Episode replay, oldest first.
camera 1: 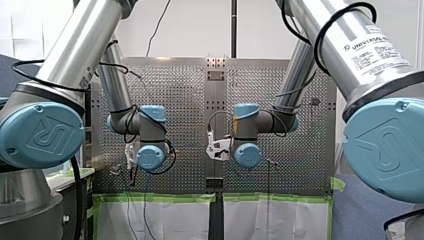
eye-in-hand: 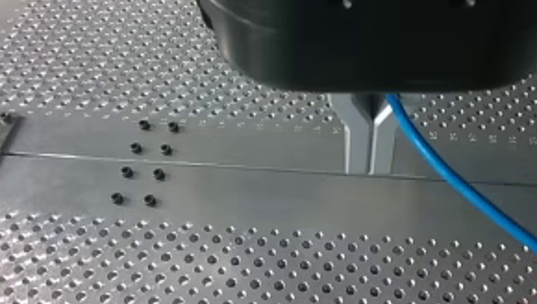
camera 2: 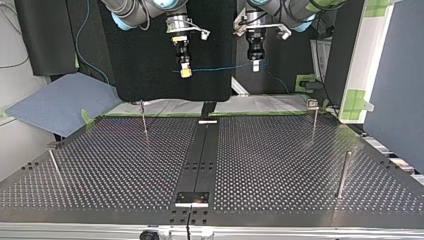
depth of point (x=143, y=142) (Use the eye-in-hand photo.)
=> 580 mm
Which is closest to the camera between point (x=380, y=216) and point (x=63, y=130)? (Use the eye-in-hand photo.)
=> Point (x=380, y=216)
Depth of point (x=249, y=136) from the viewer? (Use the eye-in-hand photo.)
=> 576 mm
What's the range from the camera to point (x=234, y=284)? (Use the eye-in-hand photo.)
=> 477 mm
